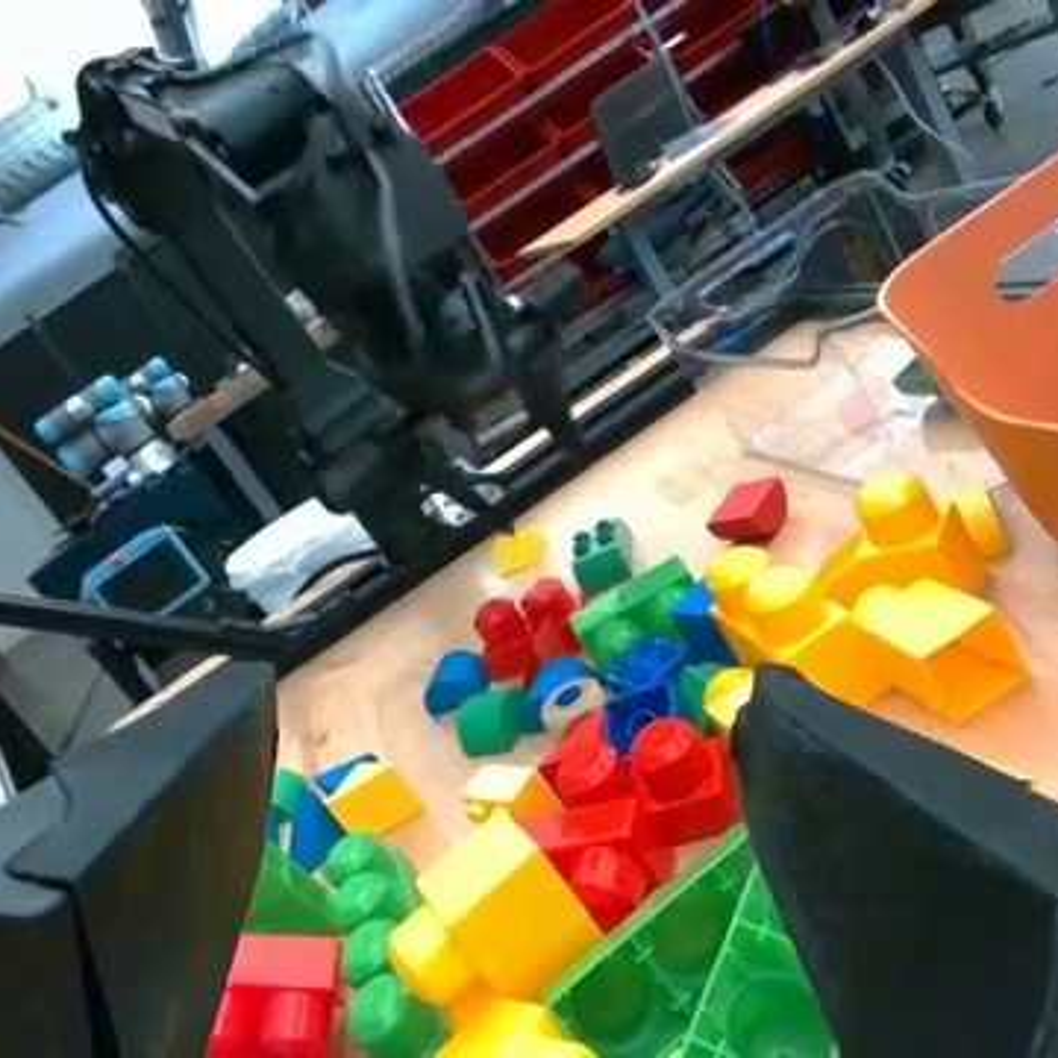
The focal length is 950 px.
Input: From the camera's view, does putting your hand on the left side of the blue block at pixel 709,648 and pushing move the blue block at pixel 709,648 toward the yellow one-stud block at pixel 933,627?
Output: Yes.
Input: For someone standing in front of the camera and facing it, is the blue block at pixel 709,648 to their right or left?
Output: Left.
